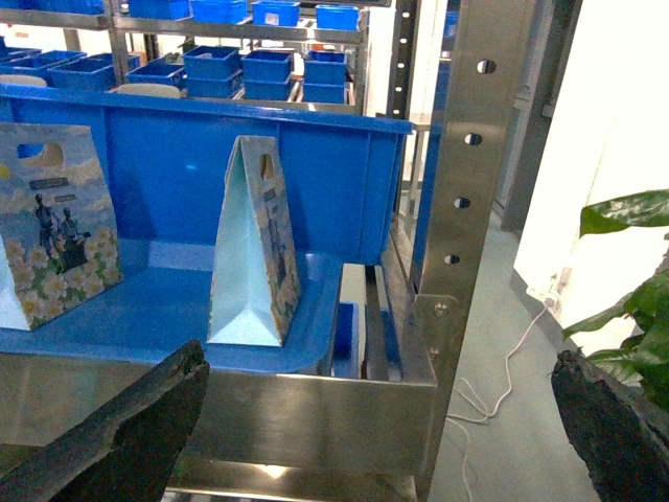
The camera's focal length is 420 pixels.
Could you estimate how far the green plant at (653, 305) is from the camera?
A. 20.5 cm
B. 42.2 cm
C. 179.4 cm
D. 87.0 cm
D.
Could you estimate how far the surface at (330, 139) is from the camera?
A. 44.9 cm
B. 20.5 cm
A.
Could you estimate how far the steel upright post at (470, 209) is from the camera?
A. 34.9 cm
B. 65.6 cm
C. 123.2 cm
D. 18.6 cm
A.
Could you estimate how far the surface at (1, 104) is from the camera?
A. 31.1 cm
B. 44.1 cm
B.
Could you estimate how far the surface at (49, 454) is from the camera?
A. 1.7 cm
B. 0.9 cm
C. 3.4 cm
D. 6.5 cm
D.
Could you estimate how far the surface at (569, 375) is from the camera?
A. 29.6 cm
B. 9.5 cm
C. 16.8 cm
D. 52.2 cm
B.
